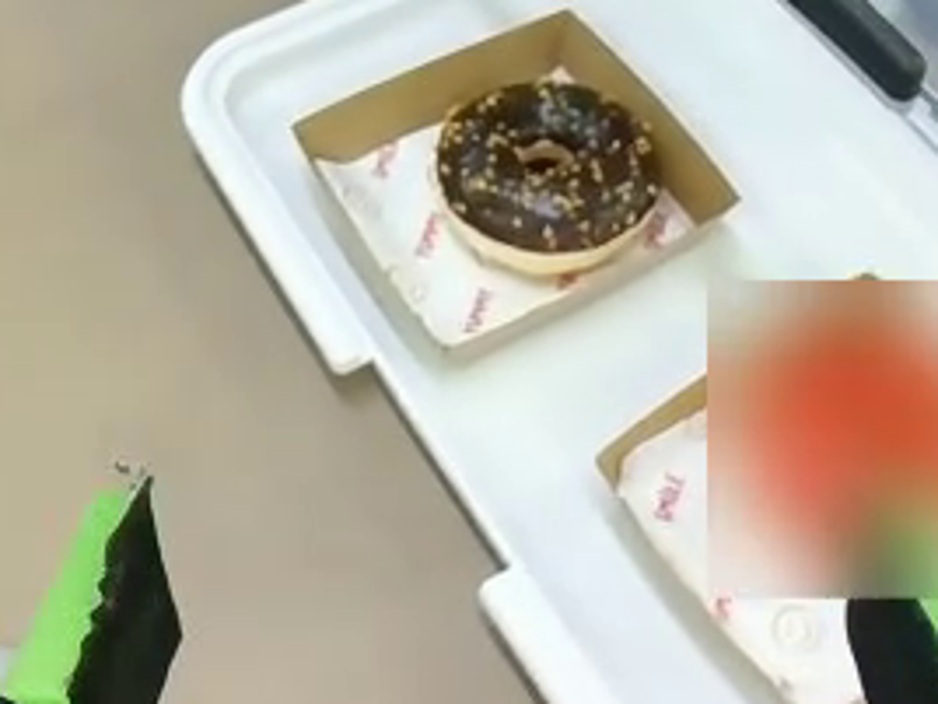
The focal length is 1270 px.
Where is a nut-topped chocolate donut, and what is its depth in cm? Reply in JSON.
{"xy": [547, 173], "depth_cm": 51.2}
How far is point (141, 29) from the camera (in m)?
0.61
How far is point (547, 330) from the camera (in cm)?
50.3
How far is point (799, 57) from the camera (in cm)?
59.6
